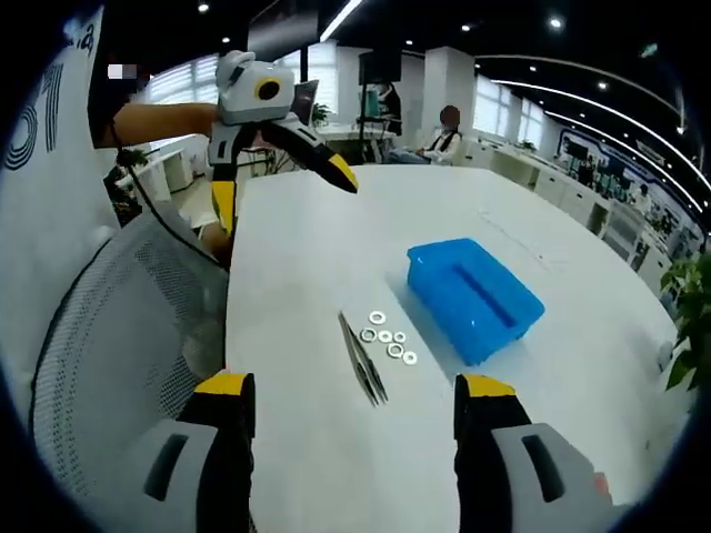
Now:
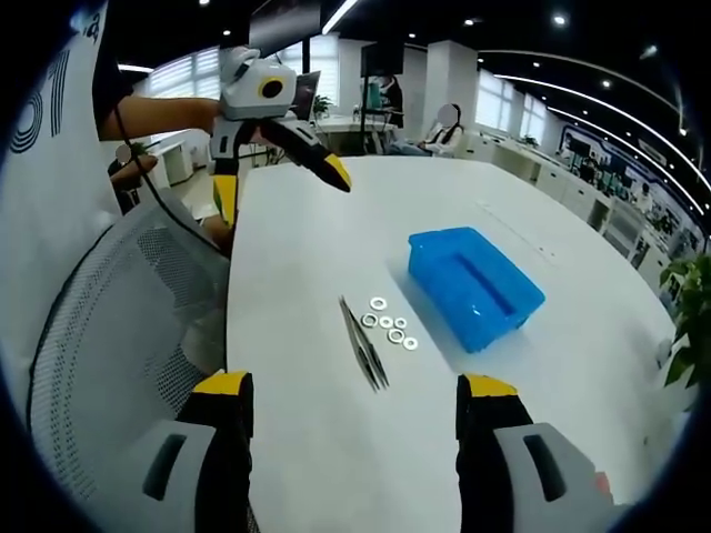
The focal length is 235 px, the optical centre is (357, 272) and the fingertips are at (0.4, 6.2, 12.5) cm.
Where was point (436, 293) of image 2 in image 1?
[435, 306]
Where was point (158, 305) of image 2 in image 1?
[158, 316]
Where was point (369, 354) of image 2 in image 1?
[368, 369]
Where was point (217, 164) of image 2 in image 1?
[215, 170]
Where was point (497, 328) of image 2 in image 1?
[497, 340]
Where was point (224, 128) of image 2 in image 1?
[223, 132]
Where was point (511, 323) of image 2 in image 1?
[511, 335]
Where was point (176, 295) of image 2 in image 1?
[175, 307]
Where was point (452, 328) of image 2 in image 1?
[451, 341]
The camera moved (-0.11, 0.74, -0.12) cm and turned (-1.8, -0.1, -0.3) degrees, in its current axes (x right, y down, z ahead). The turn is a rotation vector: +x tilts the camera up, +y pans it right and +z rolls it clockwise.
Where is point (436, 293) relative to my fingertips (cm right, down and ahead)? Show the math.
Match in image 1: (435, 306)
Lens distortion: small
Corrected for the turn = (435, 306) rotated by (1.8, 0.1, 0.3) degrees = (435, 299)
Disparity in y = 299 - 293 = 6 px, too small to triangulate
Estimated depth: about 27.2 cm
Right of the camera: about 9.5 cm
Down from the camera: about 2.6 cm
From the fingertips = (right, down, depth) - fingertips = (9.5, 2.6, 27.2) - (0.4, 6.2, 12.5) = (9.1, -3.6, 14.7) cm
Would the fingertips close on that exact spot? no
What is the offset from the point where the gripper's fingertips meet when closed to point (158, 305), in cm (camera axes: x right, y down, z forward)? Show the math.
Match in image 1: (158, 316)
Lens distortion: too large to triangulate
Estimated depth: about 18.4 cm
Right of the camera: about -21.5 cm
Down from the camera: about 3.6 cm
From the fingertips = (right, down, depth) - fingertips = (-21.5, 3.6, 18.4) - (0.4, 6.2, 12.5) = (-21.9, -2.6, 5.9) cm
Would the fingertips close on that exact spot? no
